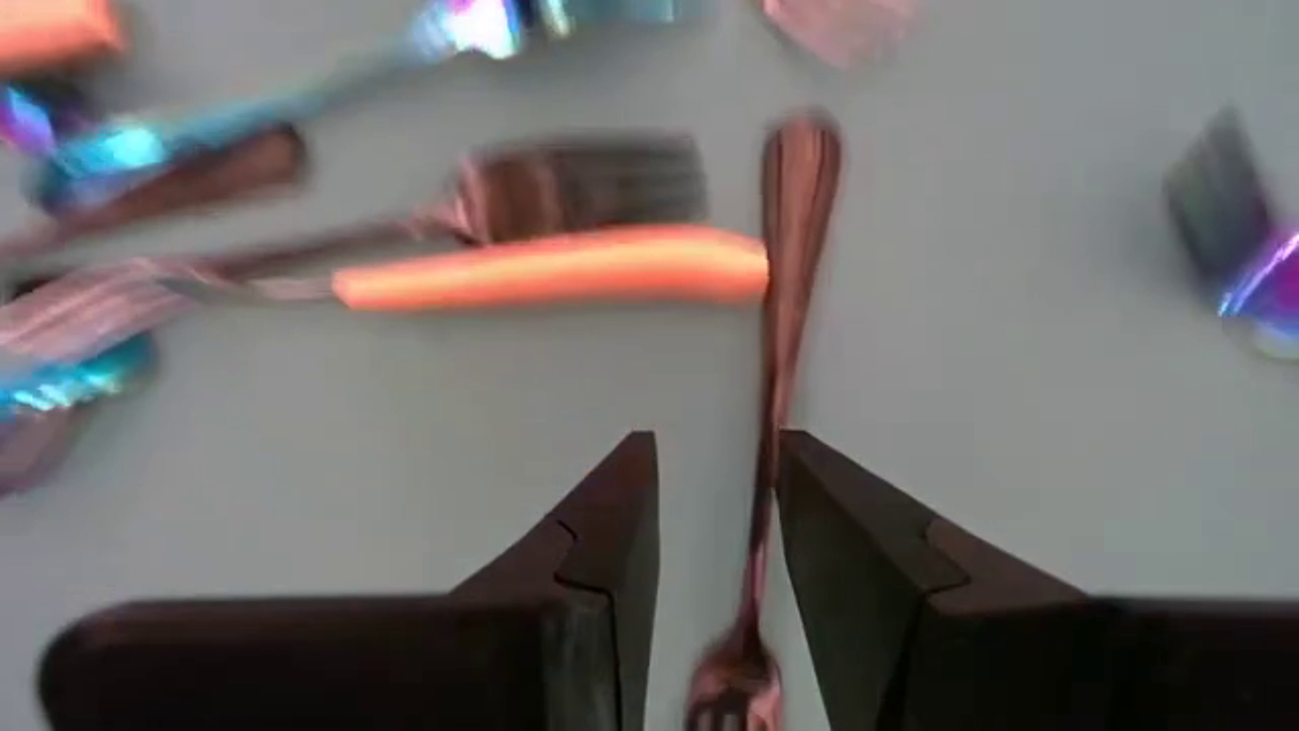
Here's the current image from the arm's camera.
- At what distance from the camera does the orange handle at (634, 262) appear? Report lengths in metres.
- 0.167 m.
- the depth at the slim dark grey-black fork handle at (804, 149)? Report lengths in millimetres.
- 176 mm.
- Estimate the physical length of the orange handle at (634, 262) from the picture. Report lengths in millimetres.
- 119 mm.
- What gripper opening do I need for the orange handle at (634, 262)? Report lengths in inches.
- 0.6 in.
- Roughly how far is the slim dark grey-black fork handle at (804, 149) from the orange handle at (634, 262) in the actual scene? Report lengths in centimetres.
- 5.6 cm.
